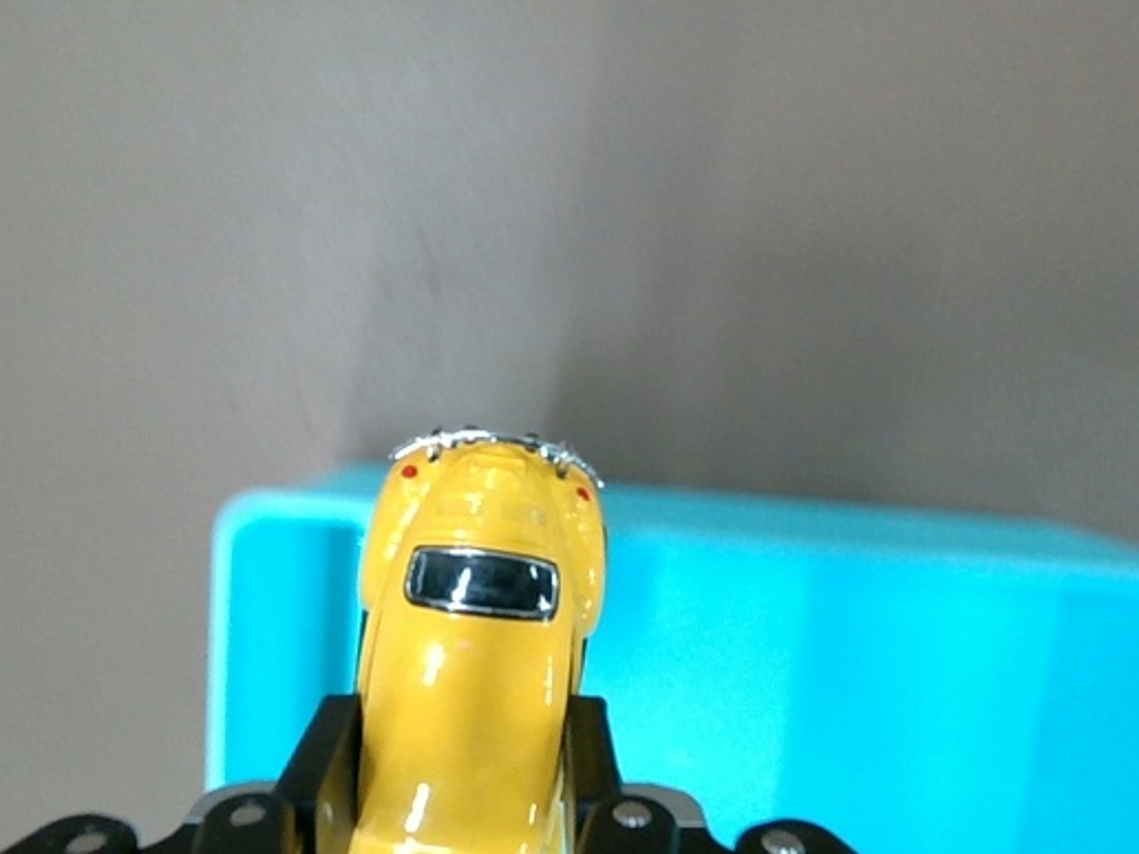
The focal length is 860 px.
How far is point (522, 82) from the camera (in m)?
0.310
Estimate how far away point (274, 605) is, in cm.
24.5
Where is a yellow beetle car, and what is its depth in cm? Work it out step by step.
Location: (486, 539)
Opposite edges: (357, 680), (566, 699)
Apparent size = √((566 − 357)² + (699 − 680)²) = 210 px
Physical size ≈ 3.9 cm
Depth = focal length × physical size ÷ apparent size = 860 × 3.9 ÷ 210 = 16.0 cm
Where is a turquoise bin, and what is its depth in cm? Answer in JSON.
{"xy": [976, 694], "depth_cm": 34.3}
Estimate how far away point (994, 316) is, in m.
0.322
